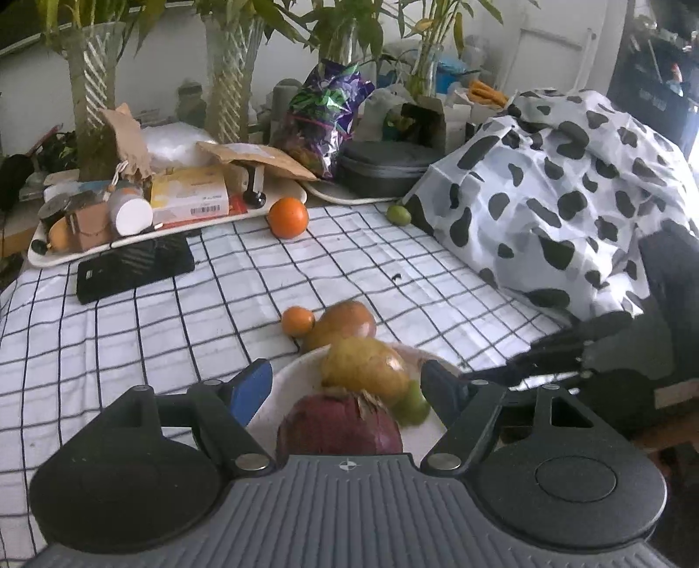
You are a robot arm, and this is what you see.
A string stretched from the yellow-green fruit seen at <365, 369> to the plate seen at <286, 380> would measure 6 cm.
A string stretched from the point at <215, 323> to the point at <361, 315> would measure 14 cm.
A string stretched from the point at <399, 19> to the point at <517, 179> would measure 37 cm.
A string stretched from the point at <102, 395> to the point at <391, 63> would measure 123 cm.
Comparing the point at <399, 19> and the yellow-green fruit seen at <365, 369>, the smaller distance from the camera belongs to the yellow-green fruit seen at <365, 369>.
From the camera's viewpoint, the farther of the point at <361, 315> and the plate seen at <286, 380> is the point at <361, 315>.
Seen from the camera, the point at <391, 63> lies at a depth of 95 cm.
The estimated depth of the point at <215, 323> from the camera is 29 cm.
